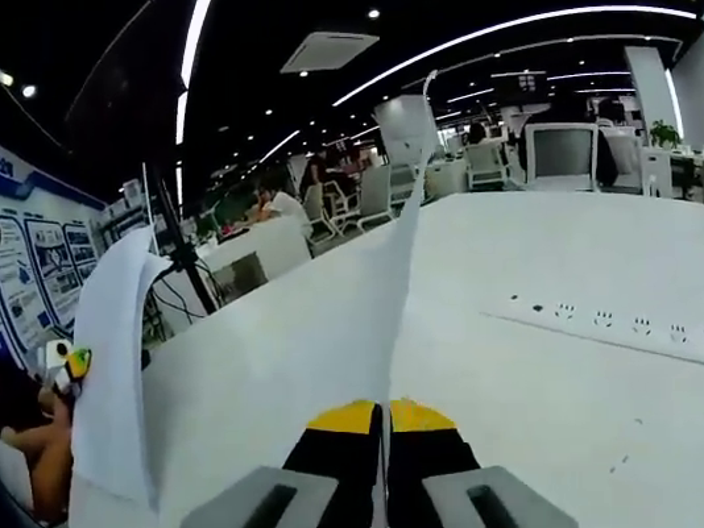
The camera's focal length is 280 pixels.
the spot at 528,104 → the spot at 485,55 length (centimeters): 324
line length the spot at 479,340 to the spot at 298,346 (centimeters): 20
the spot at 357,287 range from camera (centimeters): 42
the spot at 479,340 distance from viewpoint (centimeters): 22
